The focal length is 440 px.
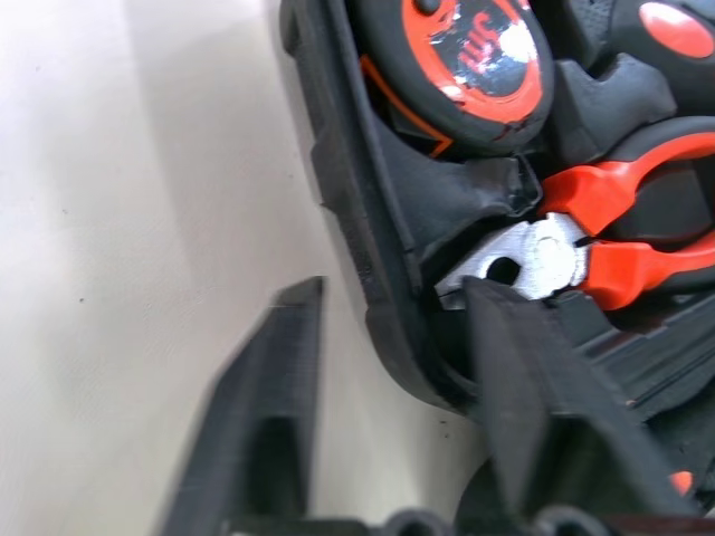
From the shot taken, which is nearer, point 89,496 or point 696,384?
point 89,496

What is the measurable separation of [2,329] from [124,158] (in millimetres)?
44

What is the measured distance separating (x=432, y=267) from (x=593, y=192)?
4.9 cm

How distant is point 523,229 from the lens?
0.11m

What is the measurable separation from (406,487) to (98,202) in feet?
0.33

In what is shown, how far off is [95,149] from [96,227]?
0.02 m

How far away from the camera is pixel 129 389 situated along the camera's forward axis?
92 mm

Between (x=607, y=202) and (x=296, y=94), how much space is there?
0.09 m

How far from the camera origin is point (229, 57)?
4.46 inches

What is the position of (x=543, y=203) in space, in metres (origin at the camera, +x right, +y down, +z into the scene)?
(0.050, -0.017, 0.119)

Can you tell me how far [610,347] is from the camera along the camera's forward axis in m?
0.11

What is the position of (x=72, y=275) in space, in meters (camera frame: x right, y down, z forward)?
(-0.060, 0.002, 0.092)

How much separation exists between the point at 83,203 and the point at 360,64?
69mm

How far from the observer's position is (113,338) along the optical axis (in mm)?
93

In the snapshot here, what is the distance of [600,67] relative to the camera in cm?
12.8

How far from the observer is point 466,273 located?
106mm

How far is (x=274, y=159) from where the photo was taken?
0.371ft

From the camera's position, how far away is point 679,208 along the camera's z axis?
12.8 cm

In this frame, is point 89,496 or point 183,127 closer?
point 89,496

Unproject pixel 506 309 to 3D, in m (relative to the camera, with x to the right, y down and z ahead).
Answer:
(0.033, 0.009, 0.097)
